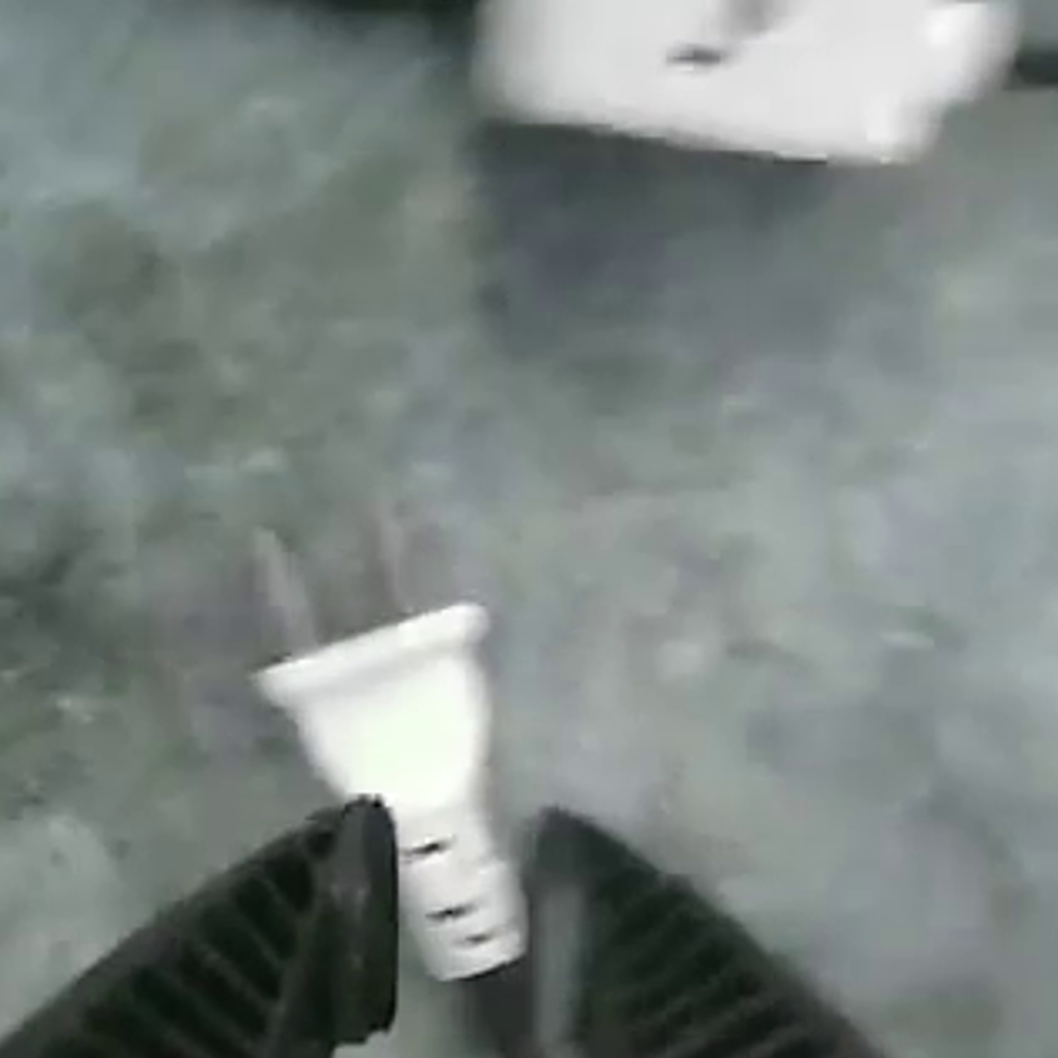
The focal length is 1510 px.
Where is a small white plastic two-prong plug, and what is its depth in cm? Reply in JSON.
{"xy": [390, 718], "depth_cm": 16.3}
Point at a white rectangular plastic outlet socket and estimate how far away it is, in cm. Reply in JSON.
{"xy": [724, 1], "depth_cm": 16.6}
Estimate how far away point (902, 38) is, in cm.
17.2
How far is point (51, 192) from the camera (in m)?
0.168
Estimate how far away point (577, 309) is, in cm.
18.1
